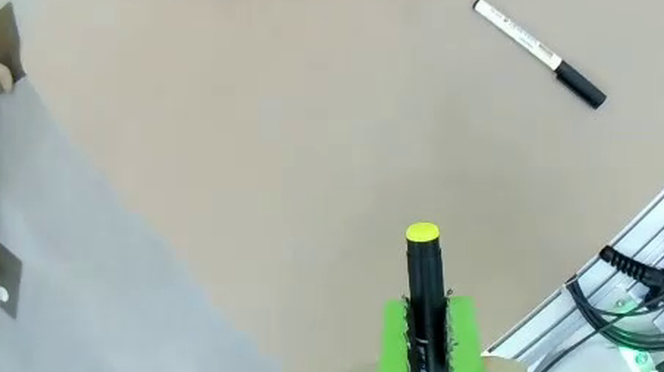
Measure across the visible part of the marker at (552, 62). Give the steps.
Actual size ≈ 13.7 cm
Endpoints: (476, 0), (601, 102)
Size in the image = √((601 − 476)² + (102 − 0)²) = 161 px
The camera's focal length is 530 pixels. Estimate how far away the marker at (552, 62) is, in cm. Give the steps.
Depth = focal length × actual size ÷ size in the image = 530 × 13.7 ÷ 161 = 45.1 cm
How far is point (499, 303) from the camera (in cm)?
47.7
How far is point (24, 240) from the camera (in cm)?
156.8
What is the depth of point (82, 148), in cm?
50.3
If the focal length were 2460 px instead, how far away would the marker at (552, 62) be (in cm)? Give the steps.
Depth = focal length × actual size ÷ size in the image = 2460 × 13.7 ÷ 161 = 209.3 cm
